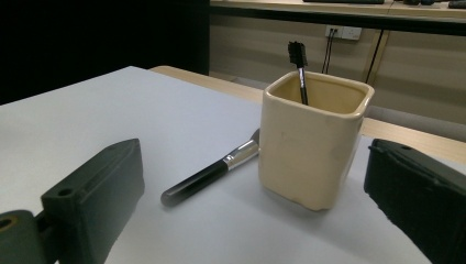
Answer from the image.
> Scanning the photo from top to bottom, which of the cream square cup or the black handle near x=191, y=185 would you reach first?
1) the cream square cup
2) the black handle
1) the cream square cup
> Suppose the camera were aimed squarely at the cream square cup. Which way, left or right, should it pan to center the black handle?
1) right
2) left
2) left
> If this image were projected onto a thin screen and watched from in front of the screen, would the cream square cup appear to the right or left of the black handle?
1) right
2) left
1) right
